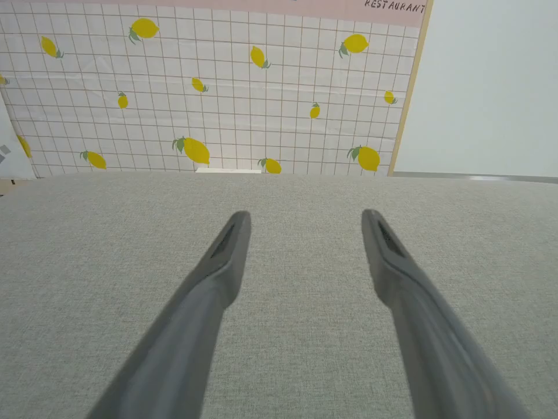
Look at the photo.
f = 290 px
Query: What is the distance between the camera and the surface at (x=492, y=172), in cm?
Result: 117.2
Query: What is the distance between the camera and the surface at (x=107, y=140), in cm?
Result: 97.2
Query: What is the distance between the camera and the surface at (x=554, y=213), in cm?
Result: 39.1
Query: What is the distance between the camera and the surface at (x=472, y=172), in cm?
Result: 117.3
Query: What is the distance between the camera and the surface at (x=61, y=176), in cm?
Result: 49.0
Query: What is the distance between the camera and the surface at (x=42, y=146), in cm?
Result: 99.1
